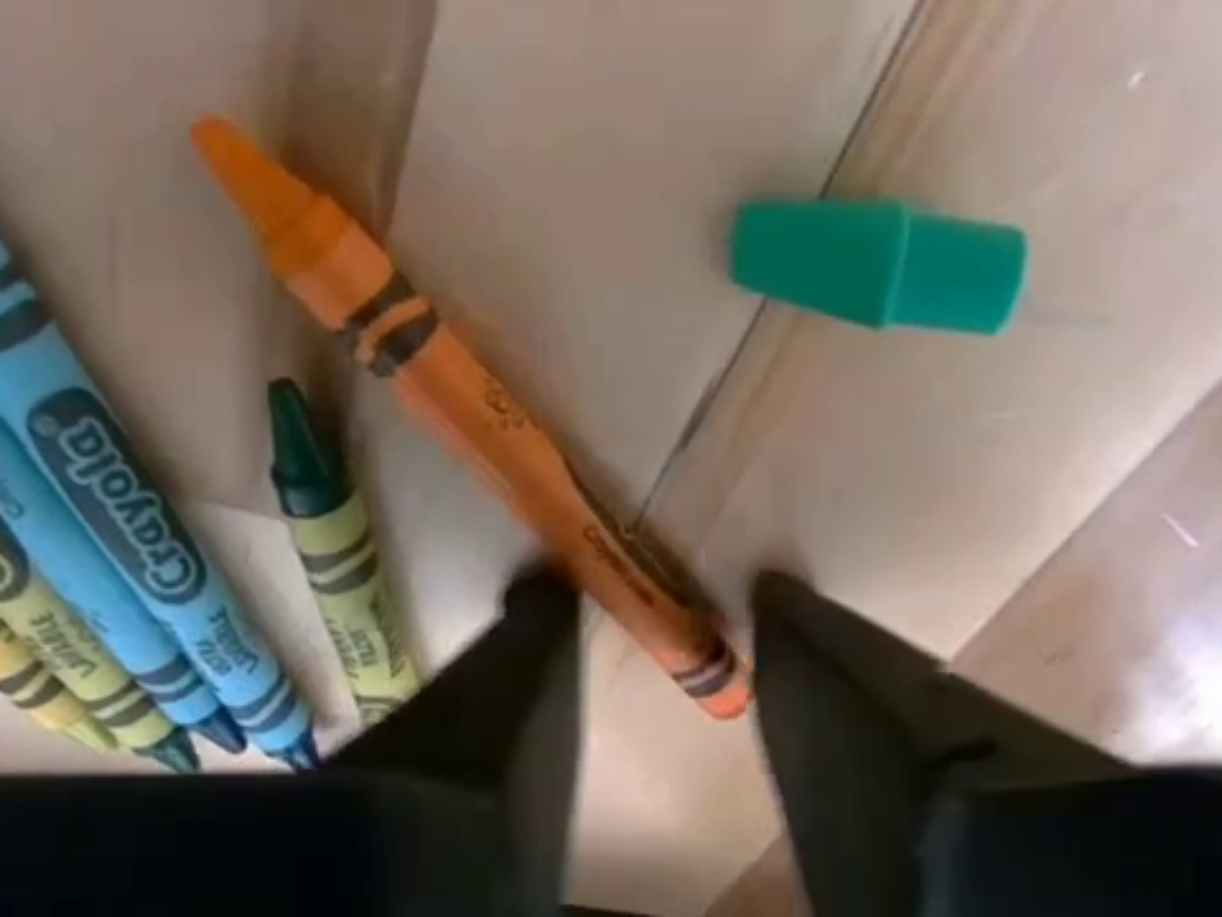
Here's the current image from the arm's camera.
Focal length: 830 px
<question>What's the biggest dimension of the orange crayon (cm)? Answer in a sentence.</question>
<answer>Physically, the orange crayon is about 9.3 cm in length.</answer>
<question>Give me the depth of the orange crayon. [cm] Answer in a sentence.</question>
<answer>Along the camera's viewing axis, the orange crayon is 8.1 cm out.</answer>
